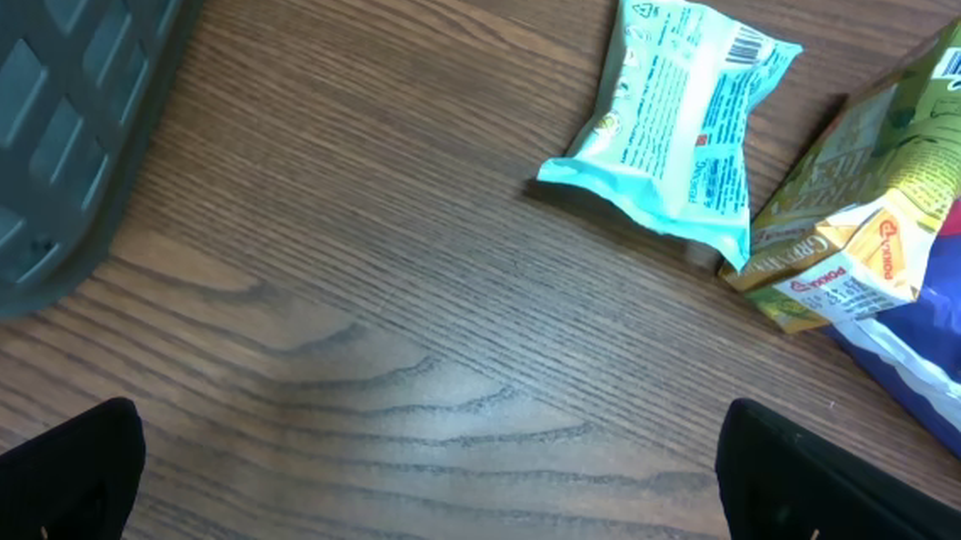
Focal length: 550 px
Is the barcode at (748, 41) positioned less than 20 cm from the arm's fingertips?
no
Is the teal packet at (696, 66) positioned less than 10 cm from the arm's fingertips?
no
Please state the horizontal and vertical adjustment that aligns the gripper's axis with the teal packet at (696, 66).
right by 11.8 cm; up by 3.5 cm
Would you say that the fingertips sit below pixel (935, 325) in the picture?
yes
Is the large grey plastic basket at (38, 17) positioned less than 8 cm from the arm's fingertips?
no
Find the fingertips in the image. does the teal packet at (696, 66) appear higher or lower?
higher
